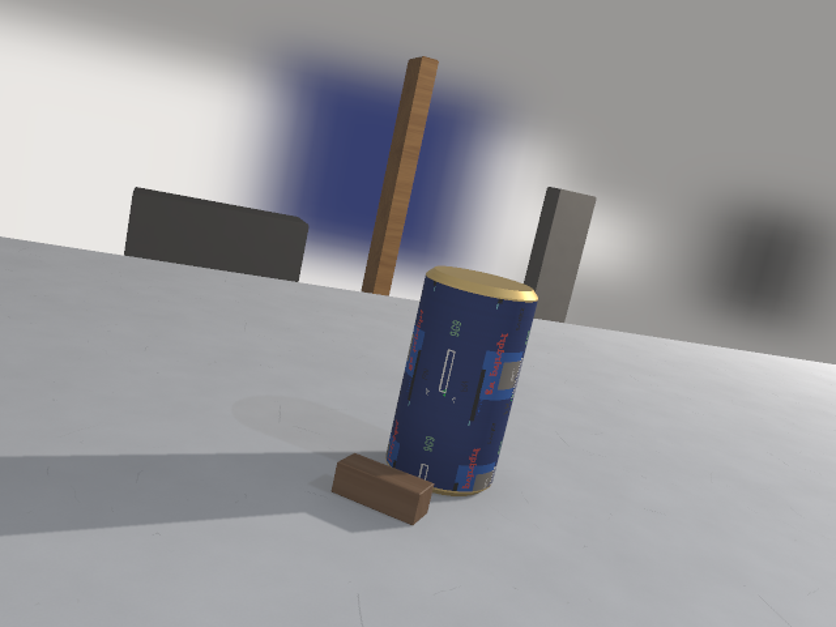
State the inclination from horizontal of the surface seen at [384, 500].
90 deg
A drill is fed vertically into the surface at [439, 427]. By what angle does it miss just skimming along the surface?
0 deg
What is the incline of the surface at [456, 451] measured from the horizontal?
90 deg
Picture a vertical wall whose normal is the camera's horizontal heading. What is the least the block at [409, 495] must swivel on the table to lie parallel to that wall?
24 deg
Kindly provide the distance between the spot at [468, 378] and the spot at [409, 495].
3 in
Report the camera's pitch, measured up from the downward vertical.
79 deg
